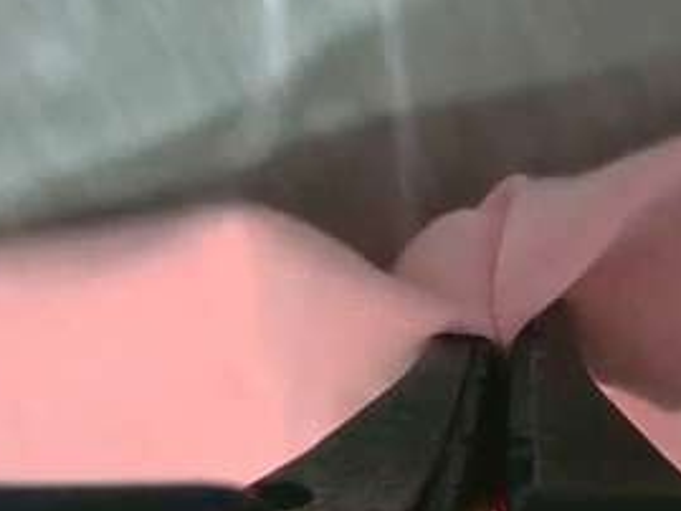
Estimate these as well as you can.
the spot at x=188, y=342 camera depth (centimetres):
20.0
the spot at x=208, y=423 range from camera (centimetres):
20.8
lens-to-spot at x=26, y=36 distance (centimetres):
18.5
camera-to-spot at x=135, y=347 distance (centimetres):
20.4
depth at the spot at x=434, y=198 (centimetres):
18.7
